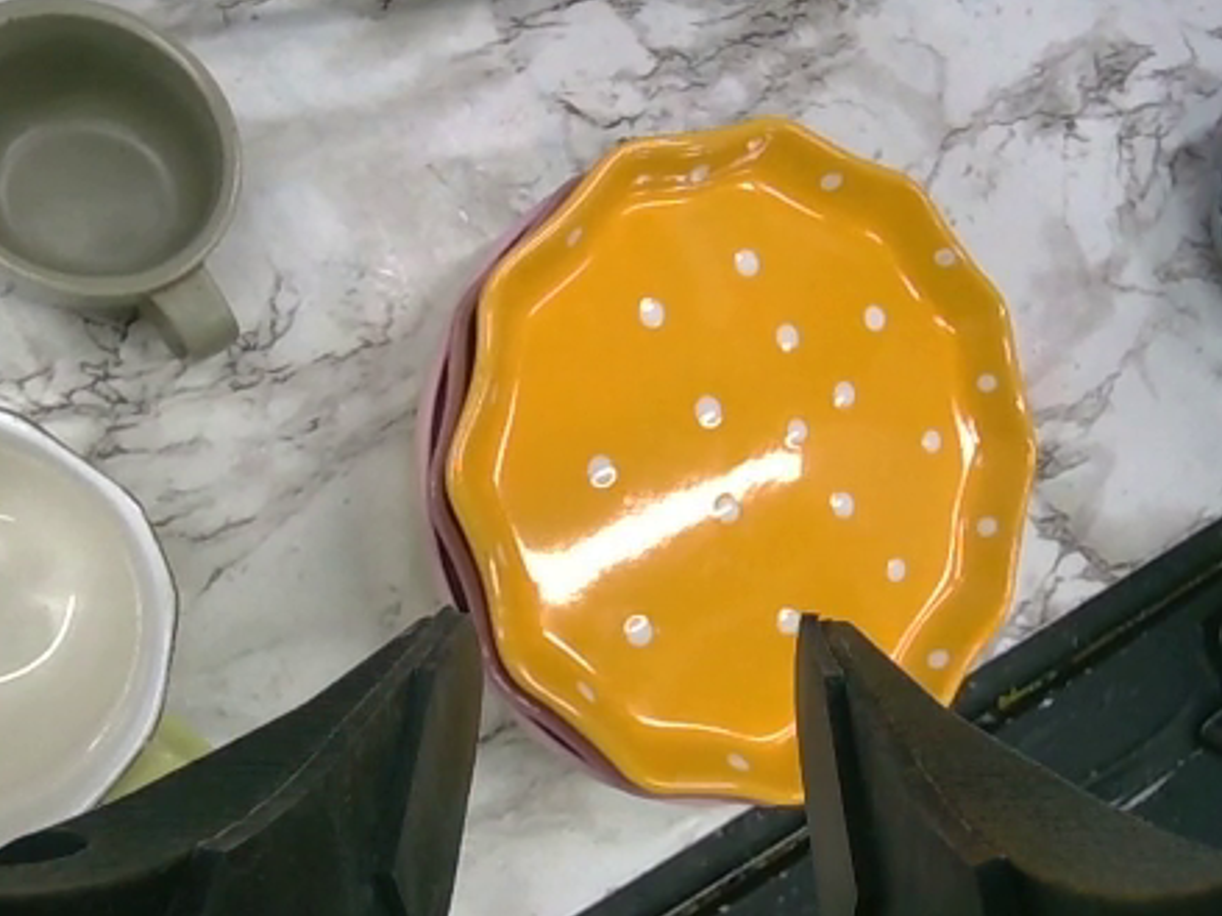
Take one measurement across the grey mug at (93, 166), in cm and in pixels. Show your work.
True size ≈ 6.7 cm
Edges: (40, 292), (152, 28)
Apparent size = √((152 - 40)² + (292 - 28)²) = 287 px
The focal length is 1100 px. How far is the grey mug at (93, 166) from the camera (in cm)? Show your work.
Distance from the camera = focal length × true size / apparent size = 1100 × 6.7 / 287 = 25.7 cm
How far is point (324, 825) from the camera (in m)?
0.090
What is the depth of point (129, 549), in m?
0.197
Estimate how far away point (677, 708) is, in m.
0.316
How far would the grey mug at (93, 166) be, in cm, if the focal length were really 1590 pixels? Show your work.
Distance from the camera = focal length × true size / apparent size = 1590 × 6.7 / 287 = 37.1 cm
